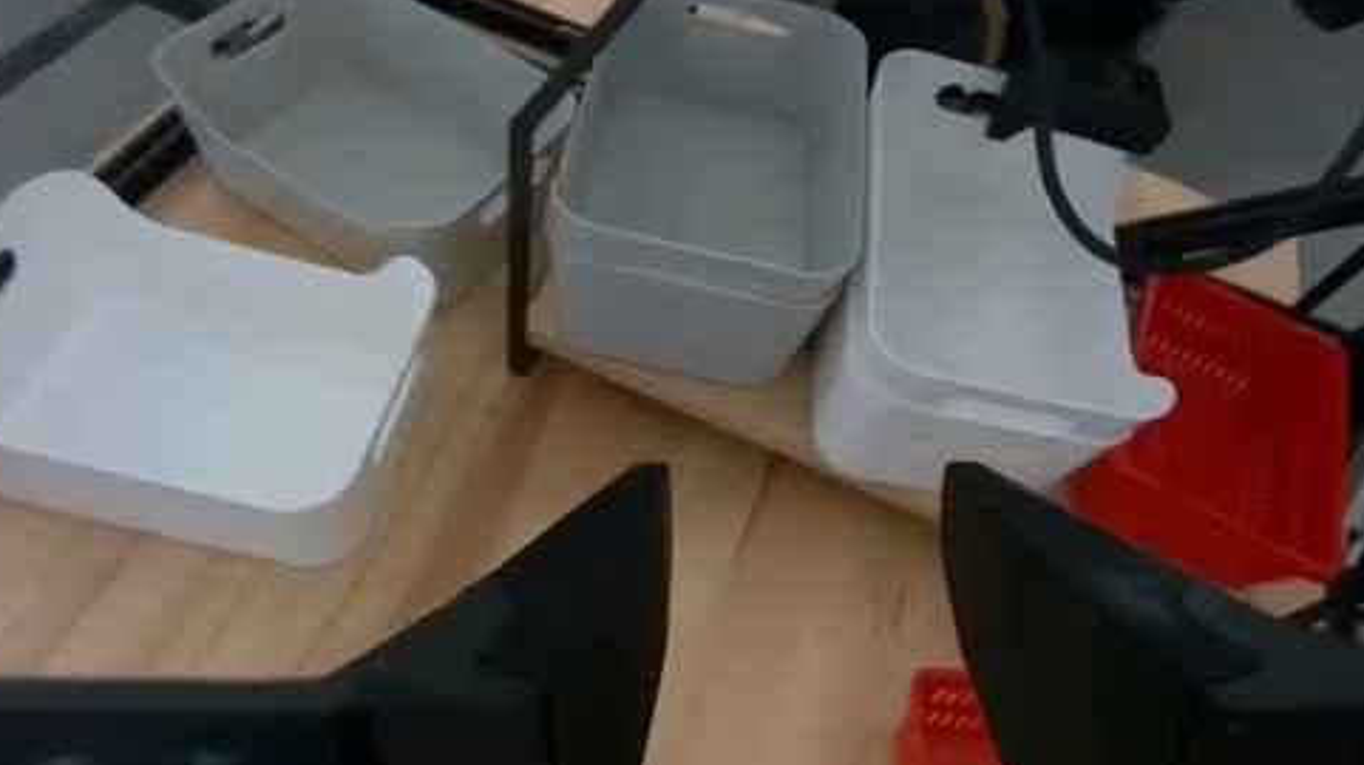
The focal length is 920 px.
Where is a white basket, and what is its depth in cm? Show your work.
Location: (157, 375)
Opposite edges: (100, 520), (176, 230)
Span in the image = √((176 − 100)² + (520 − 230)²) = 300 px
Physical span ≈ 14.5 cm
Distance from the camera = focal length × physical span / span in the image = 920 × 14.5 / 300 = 44.5 cm
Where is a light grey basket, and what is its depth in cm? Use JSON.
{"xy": [347, 97], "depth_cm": 59.4}
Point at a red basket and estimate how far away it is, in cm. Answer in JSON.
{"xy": [1192, 511], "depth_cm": 42.2}
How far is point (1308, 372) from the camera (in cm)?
49.7
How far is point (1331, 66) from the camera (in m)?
2.575
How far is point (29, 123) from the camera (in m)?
1.571
